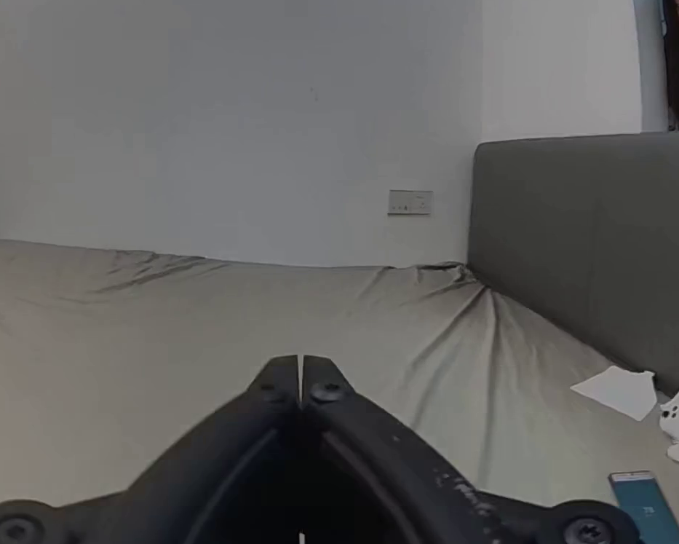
Compared with the point at <527, 341>, is the point at <322, 57> farther from the camera?
A: Yes
B: No
-> A
The point at <340, 418> vs the point at <112, 367>: is the first one farther from the camera?
A: Yes
B: No
-> B
Does the camera see the point at <624, 223> from a shorter distance than the point at <292, 38>?
A: Yes
B: No
-> A
How far off is the point at <172, 395> from whoever took this picture?
A: 445 mm
B: 660 mm
-> B
Give an estimate of the distance between the point at <624, 223> and the point at <292, 38>.
A: 2493 mm
B: 5007 mm
C: 1241 mm
D: 10058 mm
-> C
